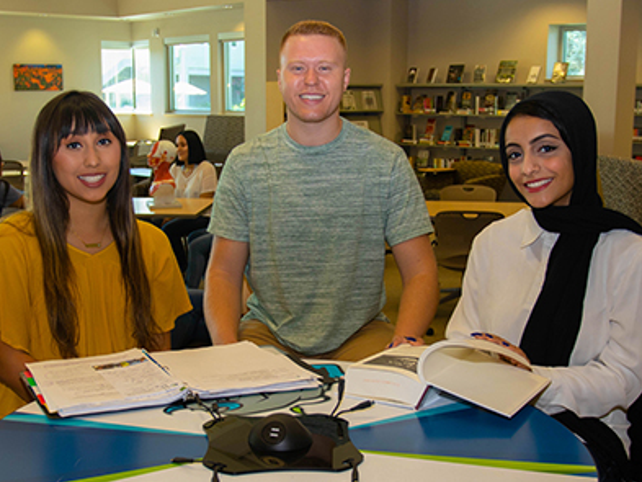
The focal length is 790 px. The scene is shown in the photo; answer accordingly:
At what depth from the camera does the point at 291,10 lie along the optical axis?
368 inches

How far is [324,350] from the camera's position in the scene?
7.97 ft

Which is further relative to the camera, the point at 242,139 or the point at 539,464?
the point at 242,139

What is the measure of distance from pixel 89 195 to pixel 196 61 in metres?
12.5

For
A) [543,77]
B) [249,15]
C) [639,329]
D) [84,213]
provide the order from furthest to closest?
[543,77]
[249,15]
[84,213]
[639,329]

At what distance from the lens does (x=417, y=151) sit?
12.1 meters

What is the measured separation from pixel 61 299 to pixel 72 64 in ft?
42.1

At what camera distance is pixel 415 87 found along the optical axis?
1168 centimetres

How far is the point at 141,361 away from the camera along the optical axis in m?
1.78

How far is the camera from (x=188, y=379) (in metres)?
1.66

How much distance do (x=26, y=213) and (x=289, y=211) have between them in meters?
0.76

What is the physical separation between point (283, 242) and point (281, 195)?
0.15 m

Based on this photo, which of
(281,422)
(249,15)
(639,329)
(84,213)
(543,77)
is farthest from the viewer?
(543,77)

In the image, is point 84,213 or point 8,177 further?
point 8,177

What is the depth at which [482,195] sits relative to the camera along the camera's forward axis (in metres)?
6.46

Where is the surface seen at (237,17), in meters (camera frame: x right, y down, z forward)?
(-1.35, -3.63, 12.85)

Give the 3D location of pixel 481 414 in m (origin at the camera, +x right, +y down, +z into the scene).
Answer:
(0.32, 0.35, 1.60)

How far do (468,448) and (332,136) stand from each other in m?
1.25

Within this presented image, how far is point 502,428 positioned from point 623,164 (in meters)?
2.67

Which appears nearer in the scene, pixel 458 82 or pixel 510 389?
pixel 510 389

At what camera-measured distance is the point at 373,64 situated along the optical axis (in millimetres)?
11355

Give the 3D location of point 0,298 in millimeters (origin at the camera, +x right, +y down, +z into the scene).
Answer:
(-818, 146, 1999)

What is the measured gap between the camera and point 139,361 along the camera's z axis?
5.83 feet
